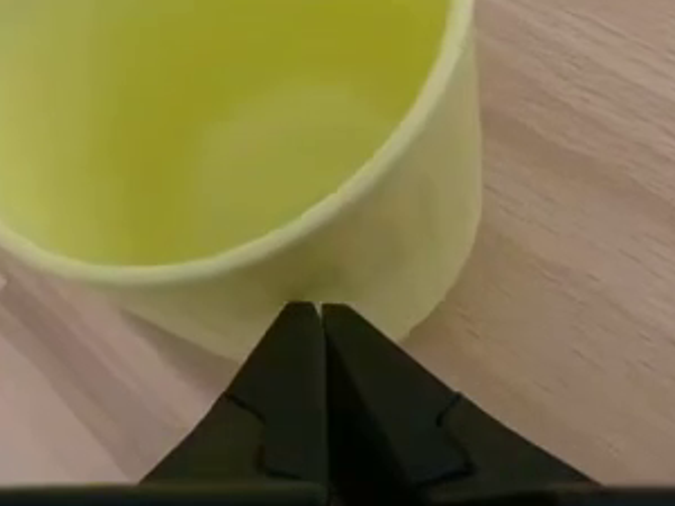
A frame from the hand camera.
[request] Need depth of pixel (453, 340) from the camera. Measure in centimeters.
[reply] 17.2 cm
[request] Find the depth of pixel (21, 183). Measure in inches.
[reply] 5.0 in
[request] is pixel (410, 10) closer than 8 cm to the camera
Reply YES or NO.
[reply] NO
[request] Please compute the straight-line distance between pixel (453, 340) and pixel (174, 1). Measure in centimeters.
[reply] 9.8 cm
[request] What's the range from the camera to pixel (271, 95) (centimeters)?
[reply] 18.1 cm
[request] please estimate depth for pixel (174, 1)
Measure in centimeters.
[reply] 15.3 cm
